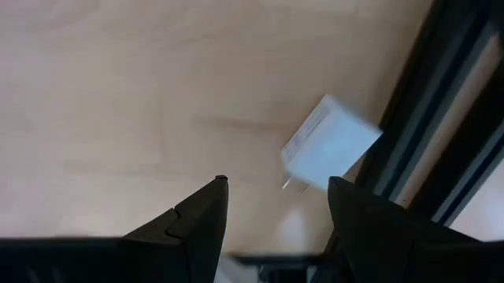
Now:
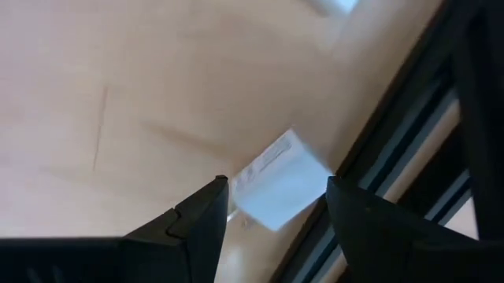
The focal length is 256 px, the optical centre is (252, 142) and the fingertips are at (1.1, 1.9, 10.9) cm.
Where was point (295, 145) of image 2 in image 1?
[334, 108]
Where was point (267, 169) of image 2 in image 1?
[311, 136]
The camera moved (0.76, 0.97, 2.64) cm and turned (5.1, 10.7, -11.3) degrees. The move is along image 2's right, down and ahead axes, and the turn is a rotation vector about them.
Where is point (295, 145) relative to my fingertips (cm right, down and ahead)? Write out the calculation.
Same point in image 1: (334, 108)
Lens distortion: small
Without the rotation = (334, 108) rotated by (-5.1, -10.7, 11.3) degrees = (286, 143)
Disparity in x = 286 - 295 = -9 px, too small to triangulate
Estimated depth ≈ 13.1 cm
Right of the camera = (x - centre x) · depth / focal length = (295 - 252) · 13.1 / 256 = 2.2 cm
Down from the camera = (y - centre y) · depth / focal length = (145 - 142) · 13.1 / 256 = 0.2 cm
Offset = (right, down, depth) - fingertips = (2.2, 0.2, 13.1) - (1.1, 1.9, 10.9) = (1.1, -1.7, 2.2) cm
Would the fingertips close on that exact spot? no
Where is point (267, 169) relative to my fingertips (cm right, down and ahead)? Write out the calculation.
Same point in image 1: (311, 136)
Lens distortion: too large to triangulate
Estimated depth ≈ 13.5 cm
Right of the camera = (x - centre x) · depth / focal length = (267 - 252) · 13.5 / 256 = 0.8 cm
Down from the camera = (y - centre y) · depth / focal length = (169 - 142) · 13.5 / 256 = 1.4 cm
Offset = (right, down, depth) - fingertips = (0.8, 1.4, 13.5) - (1.1, 1.9, 10.9) = (-0.3, -0.5, 2.6) cm
Would the fingertips close on that exact spot? no
